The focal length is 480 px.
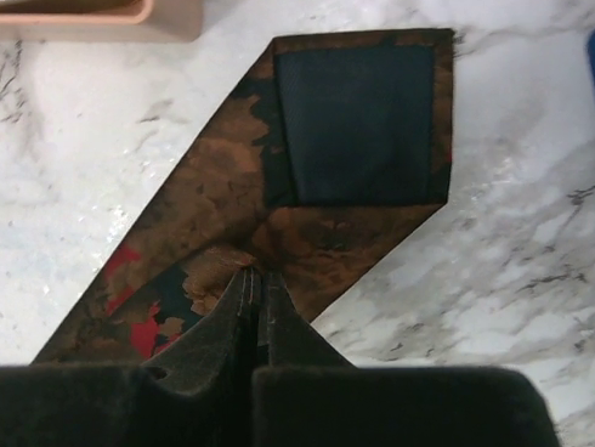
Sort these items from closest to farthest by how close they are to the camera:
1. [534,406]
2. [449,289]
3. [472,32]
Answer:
[534,406] → [472,32] → [449,289]

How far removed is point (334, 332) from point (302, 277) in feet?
0.085

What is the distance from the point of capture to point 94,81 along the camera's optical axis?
17.2 centimetres

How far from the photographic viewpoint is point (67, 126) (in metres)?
0.178

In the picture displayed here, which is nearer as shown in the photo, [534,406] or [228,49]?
[534,406]

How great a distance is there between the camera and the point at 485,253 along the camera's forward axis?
0.170 meters

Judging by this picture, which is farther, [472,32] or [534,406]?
[472,32]

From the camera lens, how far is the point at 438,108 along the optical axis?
16.0cm

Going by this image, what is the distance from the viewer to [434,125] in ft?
0.528

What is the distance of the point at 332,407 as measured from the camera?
0.031 m

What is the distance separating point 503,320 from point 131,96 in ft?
0.520

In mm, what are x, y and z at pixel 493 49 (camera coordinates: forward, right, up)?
(154, 63, 56)

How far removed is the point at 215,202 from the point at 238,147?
0.022 metres

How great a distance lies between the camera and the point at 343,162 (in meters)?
0.165

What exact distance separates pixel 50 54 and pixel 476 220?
166 millimetres

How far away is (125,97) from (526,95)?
139mm

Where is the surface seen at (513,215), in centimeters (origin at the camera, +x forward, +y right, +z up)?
(16.6, 7.4, 0.3)

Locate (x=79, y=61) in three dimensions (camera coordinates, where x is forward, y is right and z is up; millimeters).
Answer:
(171, -80, 60)

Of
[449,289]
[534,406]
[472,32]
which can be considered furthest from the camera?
[449,289]

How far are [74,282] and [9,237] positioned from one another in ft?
0.109

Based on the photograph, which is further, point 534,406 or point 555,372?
point 555,372

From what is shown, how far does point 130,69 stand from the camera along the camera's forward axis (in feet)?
0.556

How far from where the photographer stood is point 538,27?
0.151 m
